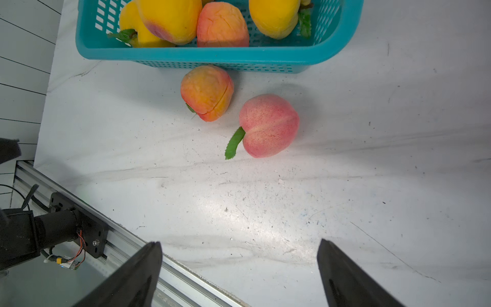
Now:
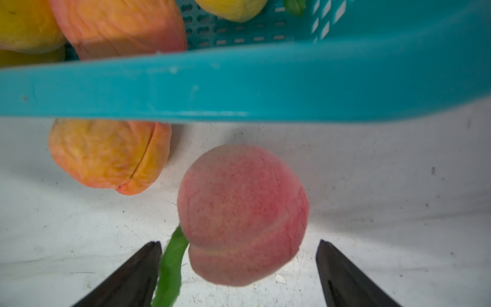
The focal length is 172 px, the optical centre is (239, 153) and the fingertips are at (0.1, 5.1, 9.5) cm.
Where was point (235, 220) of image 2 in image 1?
[266, 113]
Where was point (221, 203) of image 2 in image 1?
[260, 106]
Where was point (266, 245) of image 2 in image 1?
[278, 125]
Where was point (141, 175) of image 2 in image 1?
[217, 108]
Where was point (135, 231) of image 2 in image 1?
[198, 152]
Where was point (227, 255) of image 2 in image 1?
[262, 129]
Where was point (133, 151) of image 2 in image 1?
[218, 94]
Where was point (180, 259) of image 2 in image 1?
[238, 140]
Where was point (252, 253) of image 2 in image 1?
[273, 128]
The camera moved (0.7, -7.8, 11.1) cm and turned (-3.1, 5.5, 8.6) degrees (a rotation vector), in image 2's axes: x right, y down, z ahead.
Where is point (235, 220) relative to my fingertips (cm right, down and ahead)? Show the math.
In image 1: (266, 113)
Lens distortion: small, but non-square pixels can throw off triangulation
Depth ≈ 7.7 cm
Right of the camera ≈ -0.2 cm
Down from the camera ≈ 2.8 cm
Offset = (right, down, depth) − fingertips = (-0.2, 2.8, 7.7) − (0.1, 5.1, 9.5) = (-0.3, -2.3, -1.8) cm
Between the fingers? no
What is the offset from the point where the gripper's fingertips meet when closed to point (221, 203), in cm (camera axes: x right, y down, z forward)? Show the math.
In image 1: (260, 106)
Lens distortion: small, but non-square pixels can throw off triangulation
Depth ≈ 7.7 cm
Right of the camera = (x − centre x) × depth ÷ focal length = (221 − 239) × 7.7 ÷ 172 = -0.8 cm
Down from the camera = (y − centre y) × depth ÷ focal length = (203 − 153) × 7.7 ÷ 172 = 2.2 cm
Offset = (right, down, depth) − fingertips = (-0.8, 2.2, 7.7) − (0.1, 5.1, 9.5) = (-0.9, -2.9, -1.8) cm
Between the fingers? no
